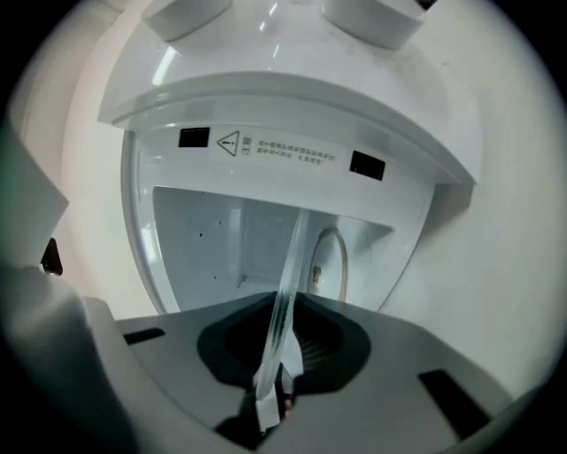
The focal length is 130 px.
(1) Estimate how far from the lens the surface at x=349, y=193 is. [meters] Reply in plain English.
Solution: From the look of it, the surface at x=349, y=193 is 0.071 meters from the camera.
(2) How far back from the lens is the surface at x=270, y=175 (meters)? Reply in plain English.
Solution: The surface at x=270, y=175 has a depth from the camera of 0.067 meters.
(3) dist the surface at x=349, y=193 to the surface at x=271, y=192 (meters)? Reply in plain English.
Solution: The surface at x=349, y=193 and the surface at x=271, y=192 sit about 0.044 meters from each other.
(4) how about the surface at x=345, y=160, is it farther than 0.1 meters from the camera
Reply YES or NO.
Solution: NO.
(5) Estimate how far from the lens the surface at x=281, y=187 is. [meters] Reply in plain English.
Solution: The scene depth at the surface at x=281, y=187 is 0.070 meters.
(6) what depth is the surface at x=271, y=192 at
[meters] Reply in plain English.
Solution: From where the picture was taken, the surface at x=271, y=192 is about 0.071 meters away.
